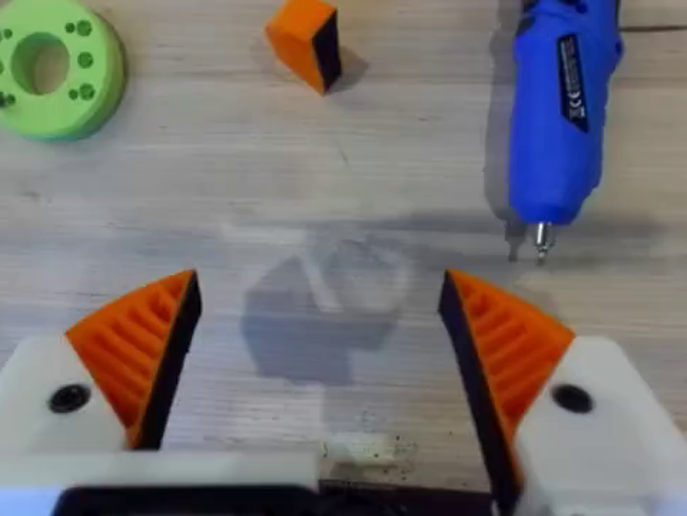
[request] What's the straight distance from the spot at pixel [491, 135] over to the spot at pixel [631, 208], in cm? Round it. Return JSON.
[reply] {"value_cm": 9}
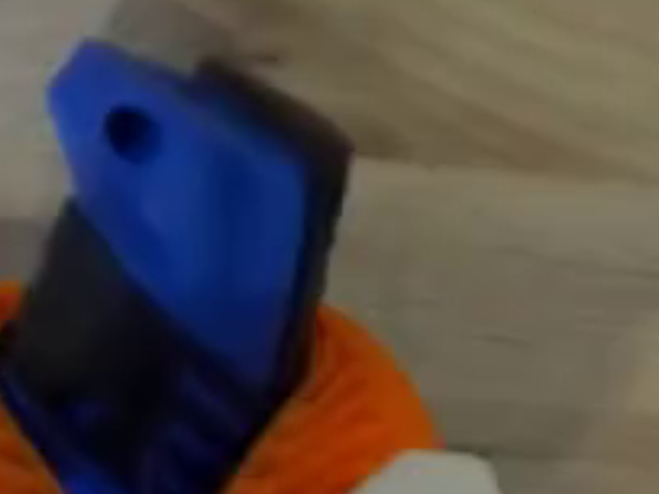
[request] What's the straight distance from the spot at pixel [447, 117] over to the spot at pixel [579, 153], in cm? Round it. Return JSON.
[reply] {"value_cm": 3}
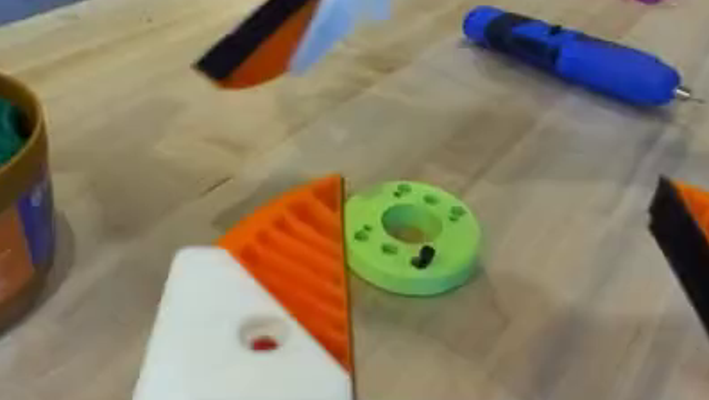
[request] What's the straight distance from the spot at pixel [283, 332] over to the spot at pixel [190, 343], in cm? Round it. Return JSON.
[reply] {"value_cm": 2}
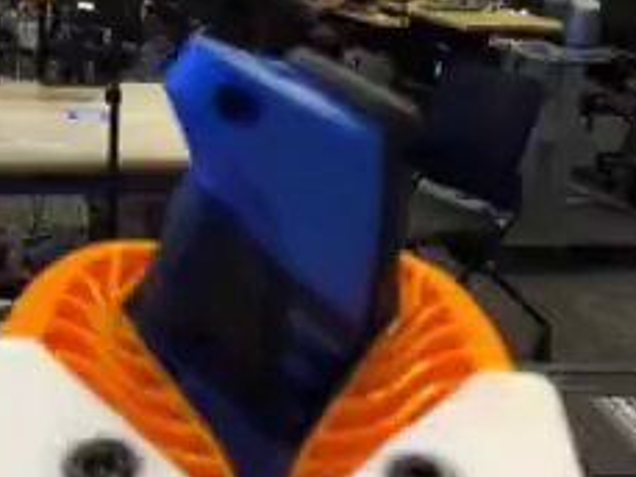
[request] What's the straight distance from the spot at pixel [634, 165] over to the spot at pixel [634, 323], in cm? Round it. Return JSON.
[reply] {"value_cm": 145}
